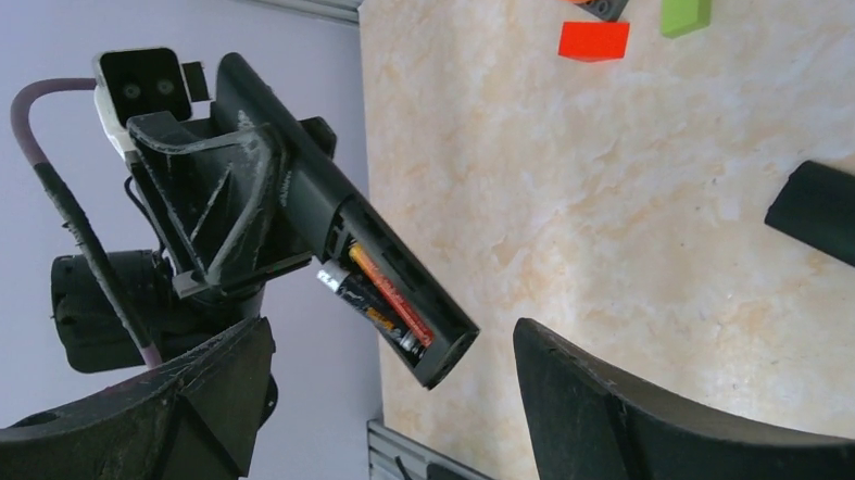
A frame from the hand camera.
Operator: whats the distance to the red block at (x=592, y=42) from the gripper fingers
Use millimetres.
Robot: About 319 mm
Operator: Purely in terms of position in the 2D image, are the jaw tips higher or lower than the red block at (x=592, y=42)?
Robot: Lower
